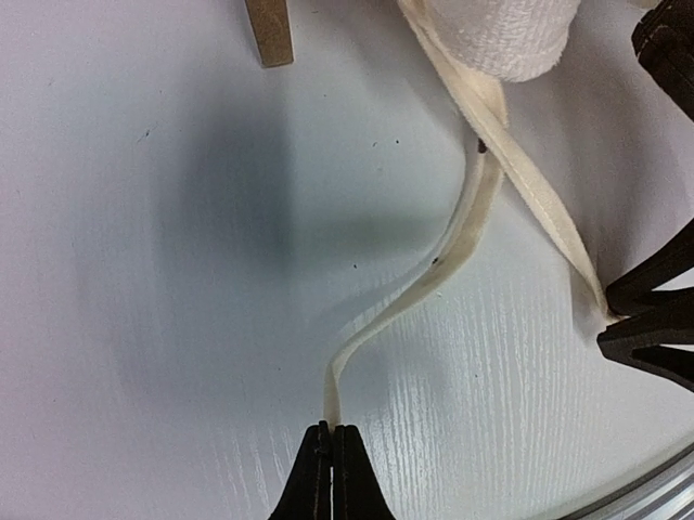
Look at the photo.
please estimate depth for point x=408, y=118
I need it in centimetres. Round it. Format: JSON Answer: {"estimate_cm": 14}
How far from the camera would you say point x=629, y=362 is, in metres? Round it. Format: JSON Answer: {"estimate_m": 0.11}
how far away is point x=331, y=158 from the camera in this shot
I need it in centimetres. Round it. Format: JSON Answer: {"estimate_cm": 14}
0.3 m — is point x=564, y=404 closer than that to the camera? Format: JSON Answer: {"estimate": true}
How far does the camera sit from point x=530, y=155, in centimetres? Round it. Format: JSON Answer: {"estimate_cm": 14}
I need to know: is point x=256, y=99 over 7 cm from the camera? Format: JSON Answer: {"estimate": true}
